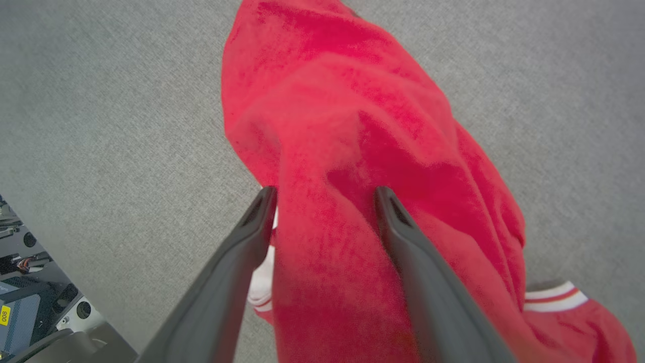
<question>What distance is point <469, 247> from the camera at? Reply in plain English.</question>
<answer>Relative to the camera, point <469, 247> sits at a depth of 0.112 m.</answer>
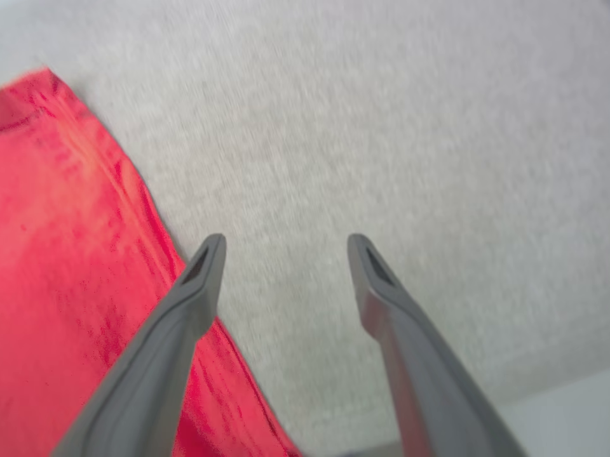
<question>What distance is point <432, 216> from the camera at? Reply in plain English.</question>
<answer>Relative to the camera, point <432, 216> sits at a depth of 0.159 m.</answer>
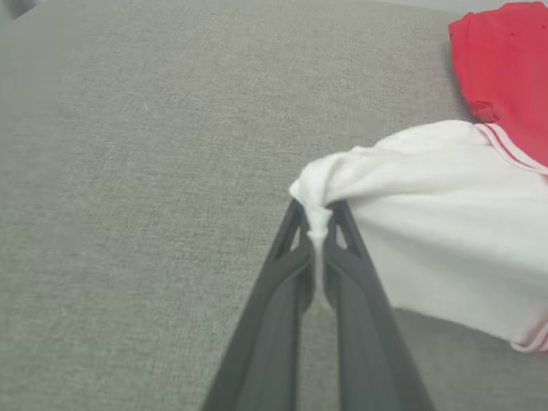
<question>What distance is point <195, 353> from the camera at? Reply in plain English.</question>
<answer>Relative to the camera, point <195, 353> sits at a depth of 0.173 m.</answer>
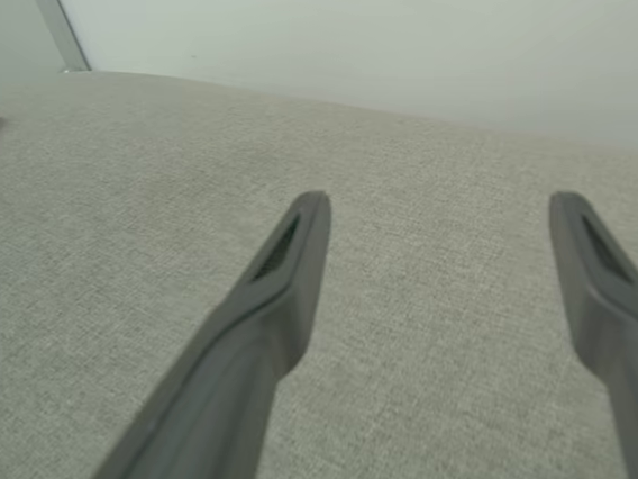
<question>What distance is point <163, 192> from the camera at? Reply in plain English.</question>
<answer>Relative to the camera, point <163, 192> sits at a depth of 0.336 m.</answer>
